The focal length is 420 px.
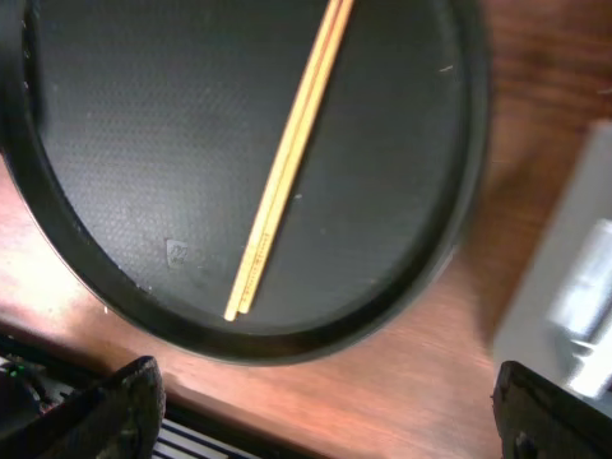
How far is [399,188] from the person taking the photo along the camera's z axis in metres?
0.258

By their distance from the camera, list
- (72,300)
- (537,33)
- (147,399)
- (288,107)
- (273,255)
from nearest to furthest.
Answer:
(147,399)
(537,33)
(288,107)
(273,255)
(72,300)

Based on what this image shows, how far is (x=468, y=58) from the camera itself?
21.3 centimetres

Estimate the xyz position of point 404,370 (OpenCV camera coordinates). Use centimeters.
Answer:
(7.3, 10.4, 30.3)

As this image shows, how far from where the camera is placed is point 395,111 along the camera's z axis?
0.803ft

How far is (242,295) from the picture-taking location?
1.074 ft

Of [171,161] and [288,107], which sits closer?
[288,107]

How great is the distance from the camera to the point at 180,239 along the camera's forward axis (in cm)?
33.2

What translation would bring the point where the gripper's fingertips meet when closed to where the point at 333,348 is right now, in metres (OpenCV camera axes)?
(0.015, 0.050, 0.200)

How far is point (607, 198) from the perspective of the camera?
0.181 m

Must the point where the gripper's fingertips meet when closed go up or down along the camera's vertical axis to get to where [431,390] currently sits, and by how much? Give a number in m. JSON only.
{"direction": "down", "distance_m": 0.084}

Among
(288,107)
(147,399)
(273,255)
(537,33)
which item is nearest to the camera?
(147,399)

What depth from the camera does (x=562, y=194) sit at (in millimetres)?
230

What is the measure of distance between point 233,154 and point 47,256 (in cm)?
23.2

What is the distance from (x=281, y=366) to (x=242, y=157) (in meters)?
0.172

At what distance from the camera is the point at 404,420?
316 mm

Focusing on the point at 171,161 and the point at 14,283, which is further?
the point at 14,283

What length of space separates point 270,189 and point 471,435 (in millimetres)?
233

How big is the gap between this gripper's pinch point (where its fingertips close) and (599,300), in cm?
15.4

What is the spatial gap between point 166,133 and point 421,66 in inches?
7.26

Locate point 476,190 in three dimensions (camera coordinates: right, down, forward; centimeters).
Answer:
(9.5, -2.2, 22.7)

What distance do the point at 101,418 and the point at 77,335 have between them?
1.326 feet

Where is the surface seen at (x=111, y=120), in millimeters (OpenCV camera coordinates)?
(-147, -83, 320)

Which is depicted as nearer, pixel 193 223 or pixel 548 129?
pixel 548 129

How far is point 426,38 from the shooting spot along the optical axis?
8.90 inches

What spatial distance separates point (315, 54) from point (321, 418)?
0.281m

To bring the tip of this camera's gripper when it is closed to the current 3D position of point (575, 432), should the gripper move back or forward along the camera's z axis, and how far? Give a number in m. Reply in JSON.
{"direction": "back", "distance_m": 0.032}
